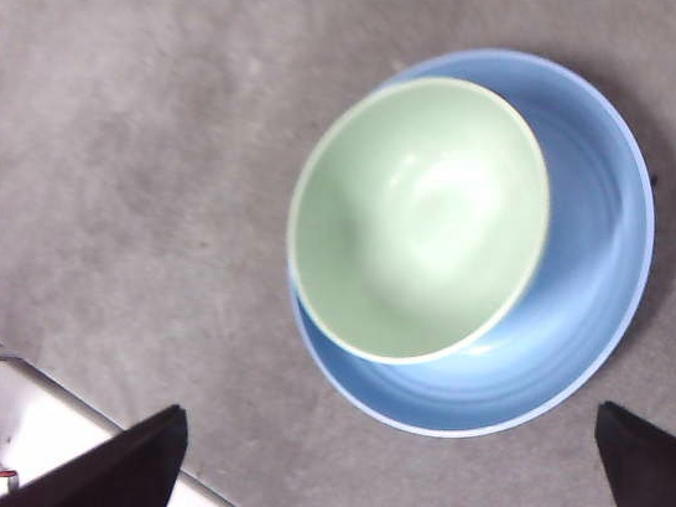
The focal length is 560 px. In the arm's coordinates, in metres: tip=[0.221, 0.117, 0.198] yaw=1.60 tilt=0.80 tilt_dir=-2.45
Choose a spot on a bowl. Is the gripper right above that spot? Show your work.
Bowl: at (419, 220)
Spot straight below the gripper: (585, 422)
Offset right in the picture ≈ -0.080 m
Offset up in the picture ≈ 0.110 m
Picture right, in the arm's axes = (cos(yaw), sin(yaw)) = (cos(1.60), sin(1.60)) = (-0.029, 1.000)
Picture up, in the arm's axes = (-sin(yaw), cos(yaw)) = (-1.000, -0.029)
Move = offset right × picture right + offset up × picture up = -0.080 × (-0.029, 1.000) + 0.110 × (-1.000, -0.029) = (-0.108, -0.083) m
Goal = tip + move = (0.221, 0.117) + (-0.108, -0.083) = (0.113, 0.034) m
Length of the move = √((-0.108)² + (-0.083)²) = 0.136 m
Lined up (within 0.02 m)? 0.136 ≥ 0.02, so no
